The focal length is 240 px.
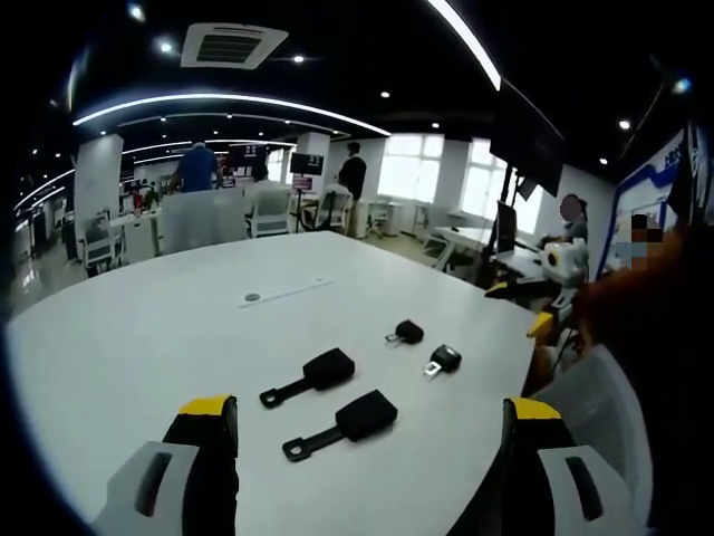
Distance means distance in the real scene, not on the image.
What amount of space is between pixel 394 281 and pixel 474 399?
1.576 feet

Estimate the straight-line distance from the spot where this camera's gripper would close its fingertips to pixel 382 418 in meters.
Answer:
0.20

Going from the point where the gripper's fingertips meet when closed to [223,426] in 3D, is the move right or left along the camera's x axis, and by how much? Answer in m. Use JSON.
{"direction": "left", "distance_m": 0.059}

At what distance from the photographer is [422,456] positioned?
24.7cm

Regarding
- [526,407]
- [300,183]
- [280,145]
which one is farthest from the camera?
[280,145]

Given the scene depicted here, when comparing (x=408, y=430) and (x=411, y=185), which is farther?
(x=411, y=185)

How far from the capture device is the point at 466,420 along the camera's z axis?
0.30 metres

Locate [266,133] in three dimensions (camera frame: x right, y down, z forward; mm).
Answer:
(-2899, -4361, 5227)

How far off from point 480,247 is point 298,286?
1.82 meters

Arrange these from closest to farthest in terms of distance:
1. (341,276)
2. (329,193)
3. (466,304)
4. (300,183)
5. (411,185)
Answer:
1. (466,304)
2. (341,276)
3. (329,193)
4. (300,183)
5. (411,185)

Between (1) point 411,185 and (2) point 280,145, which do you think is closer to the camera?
(1) point 411,185

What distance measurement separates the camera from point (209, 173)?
2.04 metres

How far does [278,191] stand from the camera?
240.5cm

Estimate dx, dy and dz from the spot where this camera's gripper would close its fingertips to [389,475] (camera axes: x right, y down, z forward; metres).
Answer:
(0.023, 0.170, 0.104)

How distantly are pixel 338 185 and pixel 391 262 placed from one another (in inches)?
97.14

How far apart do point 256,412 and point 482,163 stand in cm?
486.9

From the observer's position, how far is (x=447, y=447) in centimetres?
25.9

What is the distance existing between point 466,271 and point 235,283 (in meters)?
2.54

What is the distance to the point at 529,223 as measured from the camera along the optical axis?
3306 millimetres

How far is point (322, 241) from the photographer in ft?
3.65

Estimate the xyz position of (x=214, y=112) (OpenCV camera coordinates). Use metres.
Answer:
(-3.258, -3.710, 3.171)

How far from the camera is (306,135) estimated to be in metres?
5.34

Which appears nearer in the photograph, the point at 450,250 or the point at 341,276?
the point at 341,276

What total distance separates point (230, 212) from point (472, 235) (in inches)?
87.11

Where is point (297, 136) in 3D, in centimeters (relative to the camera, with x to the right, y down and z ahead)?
(-199.8, -423.8, 548.9)

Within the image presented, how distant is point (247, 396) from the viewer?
0.957 ft

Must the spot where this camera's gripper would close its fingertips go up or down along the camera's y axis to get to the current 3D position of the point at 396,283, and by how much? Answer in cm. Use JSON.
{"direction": "up", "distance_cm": 7.0}
